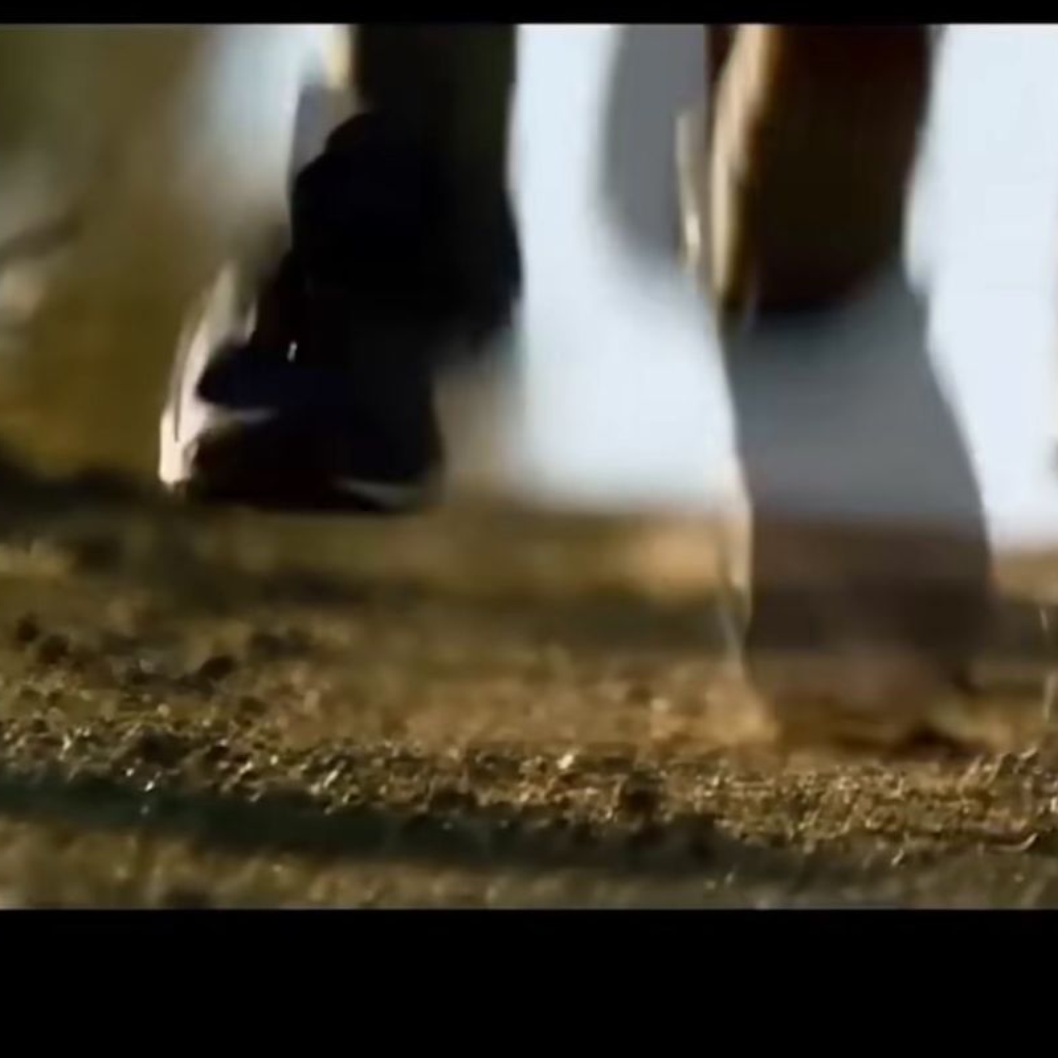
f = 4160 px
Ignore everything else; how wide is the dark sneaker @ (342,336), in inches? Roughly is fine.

4

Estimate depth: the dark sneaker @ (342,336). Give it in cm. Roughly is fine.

167

